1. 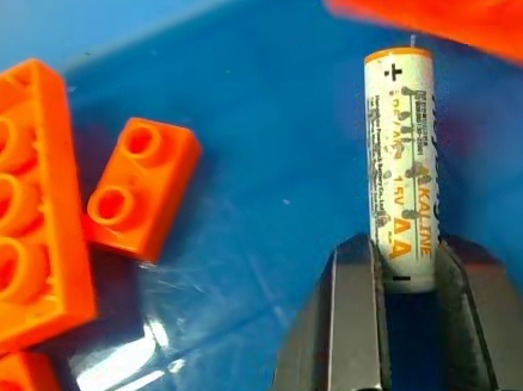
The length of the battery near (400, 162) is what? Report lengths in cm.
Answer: 5.2 cm
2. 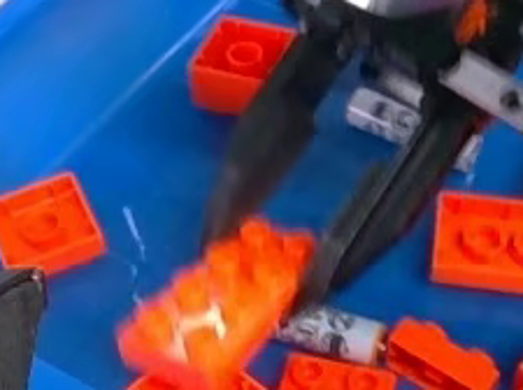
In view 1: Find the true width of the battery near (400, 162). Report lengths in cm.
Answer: 1.4 cm
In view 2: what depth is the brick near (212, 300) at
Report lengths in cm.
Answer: 23.7 cm
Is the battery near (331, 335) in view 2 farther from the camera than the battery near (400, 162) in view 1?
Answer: Yes
